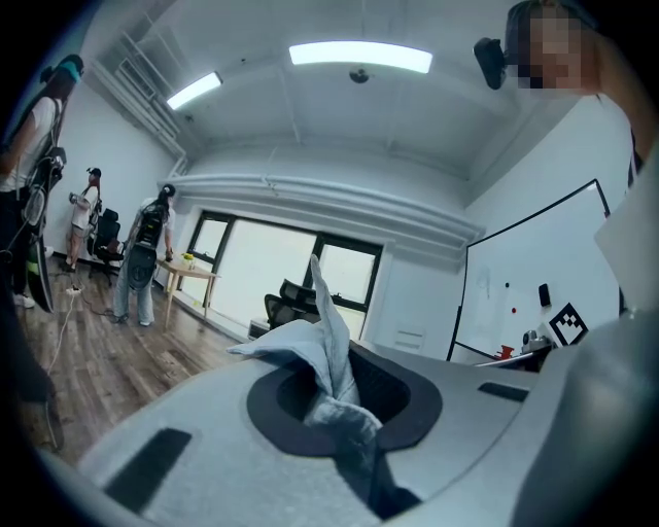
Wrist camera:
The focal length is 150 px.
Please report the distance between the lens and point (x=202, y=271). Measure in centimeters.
178.9 cm

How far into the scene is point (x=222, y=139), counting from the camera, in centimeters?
229.0 cm

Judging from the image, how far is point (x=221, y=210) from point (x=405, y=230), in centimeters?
295.9 cm

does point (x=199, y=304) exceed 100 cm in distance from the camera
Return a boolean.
true

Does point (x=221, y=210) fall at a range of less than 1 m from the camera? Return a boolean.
false

